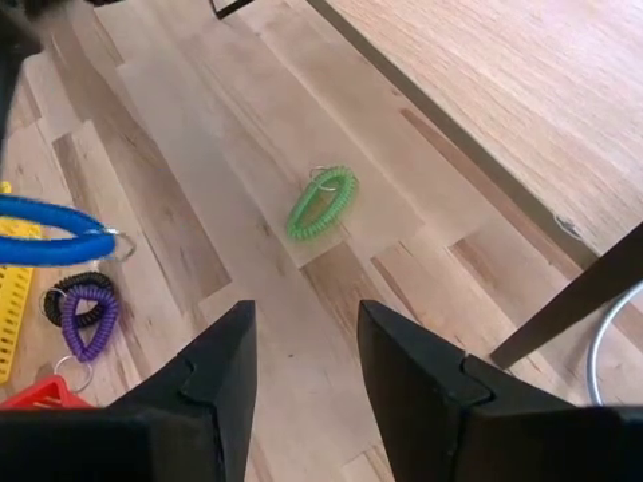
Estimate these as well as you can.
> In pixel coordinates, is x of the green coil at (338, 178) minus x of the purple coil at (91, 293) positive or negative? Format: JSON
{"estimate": "positive"}
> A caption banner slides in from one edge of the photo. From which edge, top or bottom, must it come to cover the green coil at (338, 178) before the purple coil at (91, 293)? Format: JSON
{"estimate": "top"}
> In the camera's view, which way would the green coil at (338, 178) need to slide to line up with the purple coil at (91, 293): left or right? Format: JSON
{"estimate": "left"}
